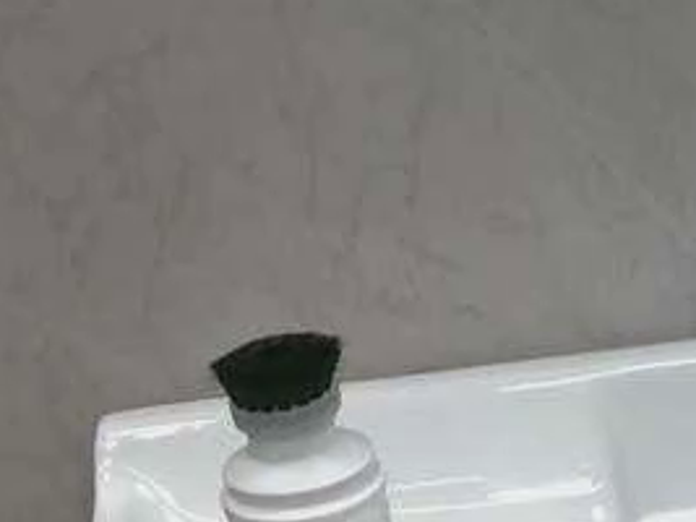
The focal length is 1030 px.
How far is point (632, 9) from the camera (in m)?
0.410
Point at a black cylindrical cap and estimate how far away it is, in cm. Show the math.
Location: (280, 371)
Endpoints: (222, 387), (341, 357)
Apparent size = √((341 − 222)² + (387 − 357)²) = 123 px
True size ≈ 2.9 cm
Distance = focal length × true size / apparent size = 1030 × 2.9 / 123 = 24.3 cm
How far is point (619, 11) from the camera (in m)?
0.411
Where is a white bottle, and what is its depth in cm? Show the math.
Location: (308, 515)
Endpoints: (226, 511), (383, 488)
Apparent size = √((383 − 226)² + (511 − 488)²) = 159 px
True size ≈ 3.7 cm
Distance = focal length × true size / apparent size = 1030 × 3.7 / 159 = 24.0 cm
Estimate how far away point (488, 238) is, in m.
0.438
